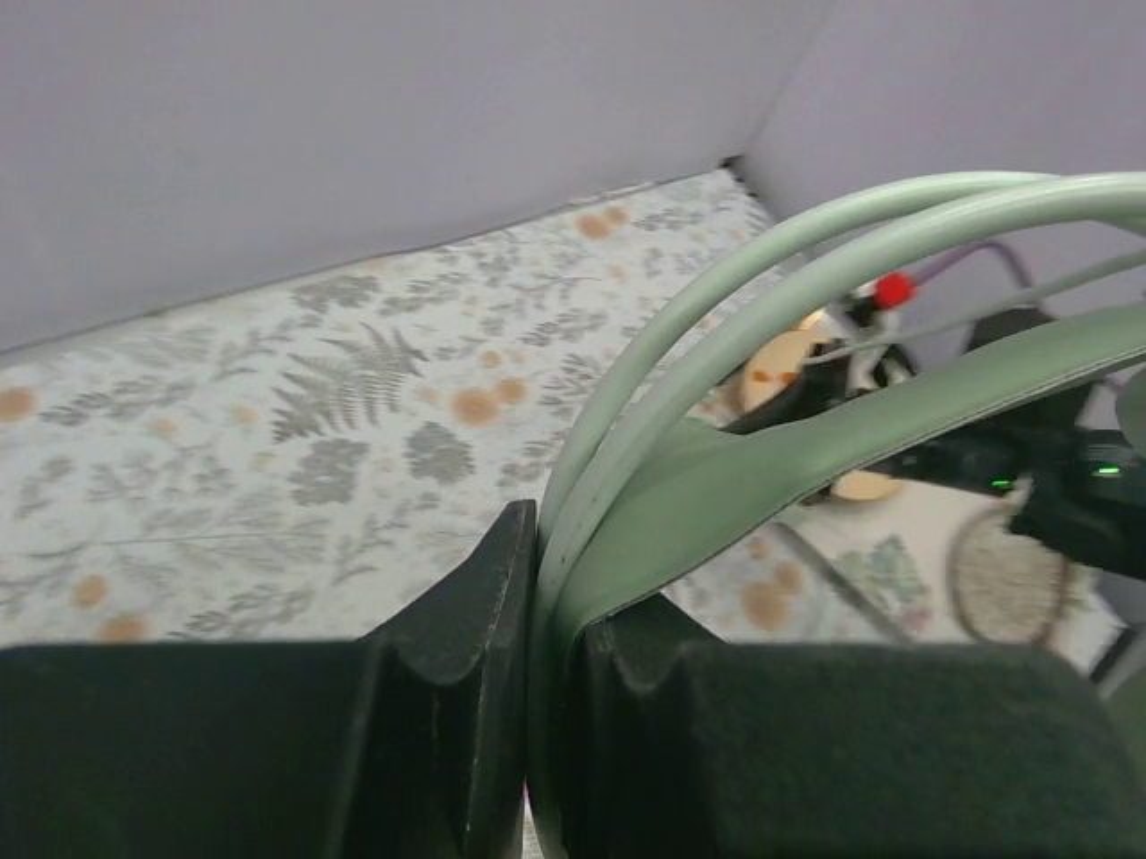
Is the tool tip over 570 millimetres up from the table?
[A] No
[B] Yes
[A]

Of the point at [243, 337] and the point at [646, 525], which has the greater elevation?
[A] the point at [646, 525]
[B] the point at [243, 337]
[A]

